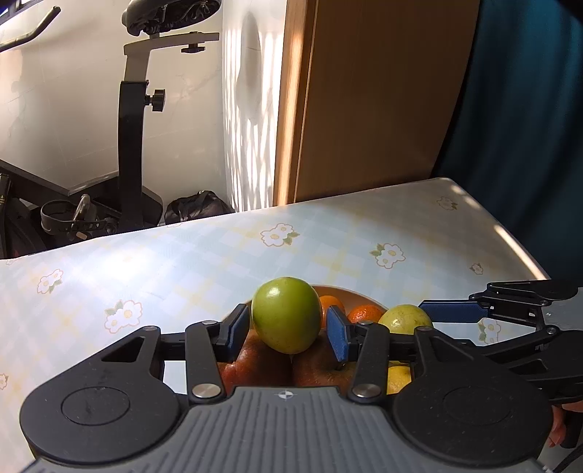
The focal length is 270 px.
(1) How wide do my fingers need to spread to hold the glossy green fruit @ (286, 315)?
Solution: 0.046 metres
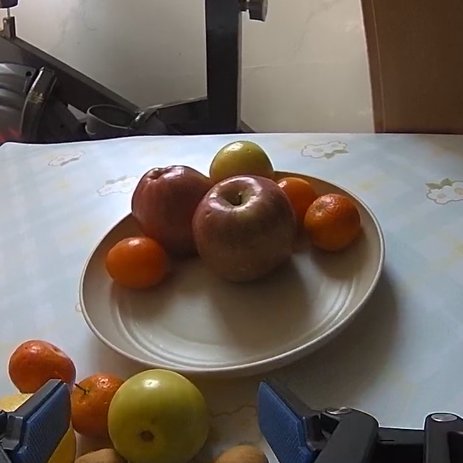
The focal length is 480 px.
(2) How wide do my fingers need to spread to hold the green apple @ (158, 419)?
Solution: 0.046 metres
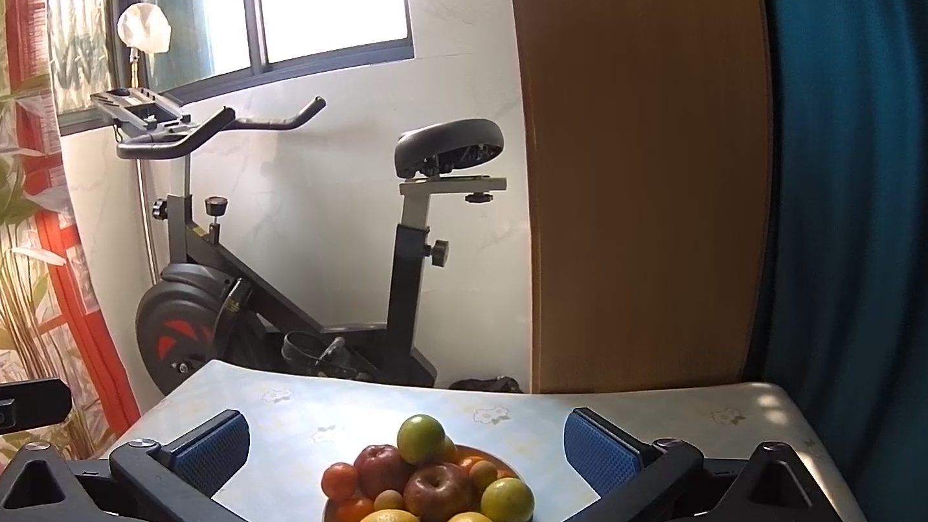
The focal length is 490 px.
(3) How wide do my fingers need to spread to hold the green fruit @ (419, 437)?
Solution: 0.046 metres
